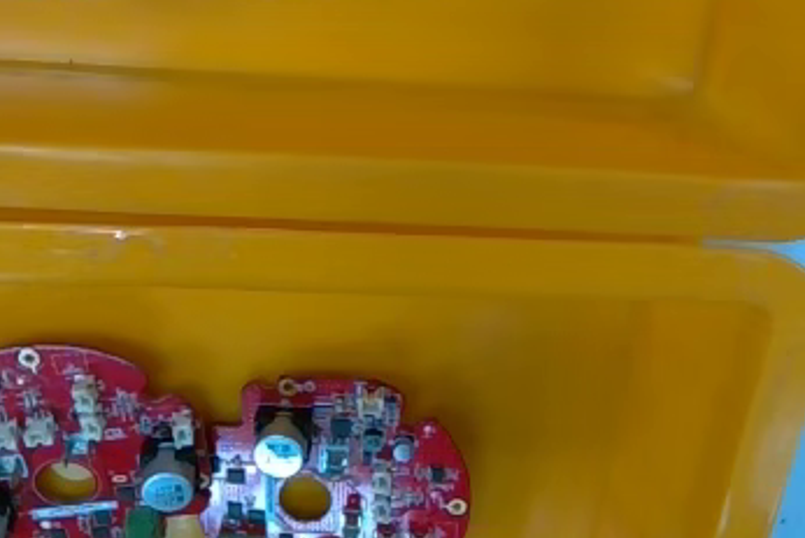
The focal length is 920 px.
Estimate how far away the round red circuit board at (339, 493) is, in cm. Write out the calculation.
Actual size ~ 8.6 cm
Endpoints: (214, 462), (467, 526)
Size in pixels = sqrt((467 - 214)**2 + (526 - 462)**2) = 261 px
Depth = focal length * actual size / size in pixels = 920 * 8.6 / 261 = 30.3 cm
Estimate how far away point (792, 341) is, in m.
0.227
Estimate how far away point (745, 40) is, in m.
0.244
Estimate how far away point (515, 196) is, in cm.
20.6
